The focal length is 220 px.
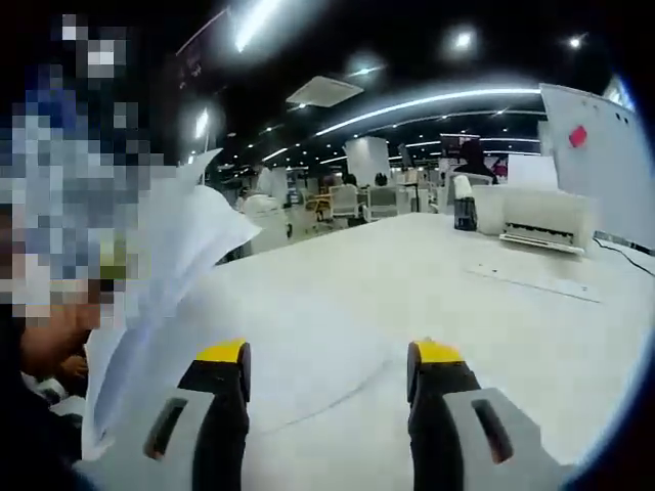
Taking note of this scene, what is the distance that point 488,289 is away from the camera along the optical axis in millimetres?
245

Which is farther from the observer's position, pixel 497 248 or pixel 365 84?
pixel 365 84

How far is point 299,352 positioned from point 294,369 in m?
0.024

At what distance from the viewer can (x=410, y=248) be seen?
474 millimetres

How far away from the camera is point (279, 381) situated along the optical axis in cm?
15.7

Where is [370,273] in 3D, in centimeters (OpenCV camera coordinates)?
(7.3, 4.3, 36.5)

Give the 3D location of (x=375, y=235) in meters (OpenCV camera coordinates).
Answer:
(0.137, -0.038, 0.626)

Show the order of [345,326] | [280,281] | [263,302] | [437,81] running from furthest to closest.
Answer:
[437,81] > [280,281] > [263,302] > [345,326]

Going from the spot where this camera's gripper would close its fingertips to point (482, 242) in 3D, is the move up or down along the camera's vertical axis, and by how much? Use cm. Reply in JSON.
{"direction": "up", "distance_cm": 7.0}

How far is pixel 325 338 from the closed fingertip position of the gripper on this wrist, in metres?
0.095

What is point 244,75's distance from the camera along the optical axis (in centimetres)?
206.8

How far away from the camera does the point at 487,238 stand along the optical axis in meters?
0.473

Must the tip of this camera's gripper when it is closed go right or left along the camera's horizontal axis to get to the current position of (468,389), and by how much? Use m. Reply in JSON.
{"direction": "right", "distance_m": 0.040}

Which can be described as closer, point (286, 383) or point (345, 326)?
point (286, 383)

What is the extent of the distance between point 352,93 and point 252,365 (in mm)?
3650

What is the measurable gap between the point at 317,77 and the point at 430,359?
123.42 inches

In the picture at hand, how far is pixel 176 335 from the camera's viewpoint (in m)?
0.216

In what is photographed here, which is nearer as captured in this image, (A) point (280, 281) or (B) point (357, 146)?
(A) point (280, 281)

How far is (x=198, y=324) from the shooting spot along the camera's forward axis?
9.55 inches

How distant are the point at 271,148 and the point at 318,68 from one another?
2.652 metres

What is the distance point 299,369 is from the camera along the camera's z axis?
17.0cm

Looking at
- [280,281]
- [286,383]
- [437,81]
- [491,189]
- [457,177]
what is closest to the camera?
[286,383]

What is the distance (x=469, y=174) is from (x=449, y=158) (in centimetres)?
127.3

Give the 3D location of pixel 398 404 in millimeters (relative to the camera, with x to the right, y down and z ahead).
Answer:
(51, 114, 121)

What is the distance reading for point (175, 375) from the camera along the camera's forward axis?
0.484 feet

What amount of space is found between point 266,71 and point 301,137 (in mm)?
2479

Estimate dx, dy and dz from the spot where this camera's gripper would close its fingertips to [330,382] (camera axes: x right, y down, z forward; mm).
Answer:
(-10, 55, 26)
